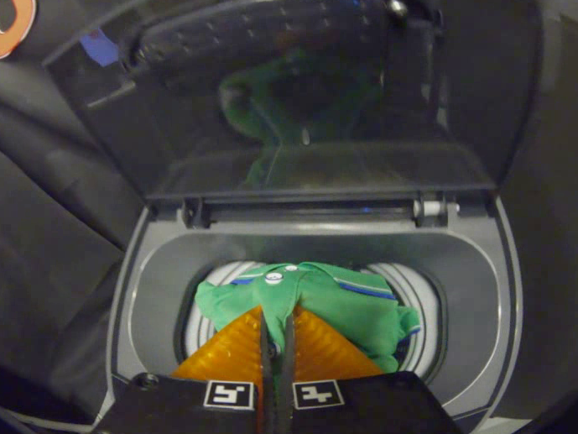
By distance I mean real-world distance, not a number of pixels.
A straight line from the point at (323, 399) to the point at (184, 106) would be 22 cm long.
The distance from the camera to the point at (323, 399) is 6 cm.
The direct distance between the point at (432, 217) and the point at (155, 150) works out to 26 cm.
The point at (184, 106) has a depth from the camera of 18 cm.
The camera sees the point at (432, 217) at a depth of 21 cm.
